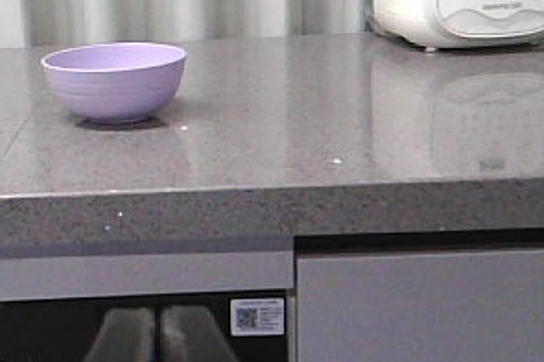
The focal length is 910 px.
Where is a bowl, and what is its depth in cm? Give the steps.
Pixel: (109, 82)
Edges: (48, 83), (177, 83)
Span in pixels = 177 - 48 = 129 px
Actual span: about 11.3 cm
Depth = focal length * actual span / span in pixels = 910 * 11.3 / 129 = 79.7 cm
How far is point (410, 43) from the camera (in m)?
1.137
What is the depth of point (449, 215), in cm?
64.2
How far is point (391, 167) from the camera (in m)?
0.668
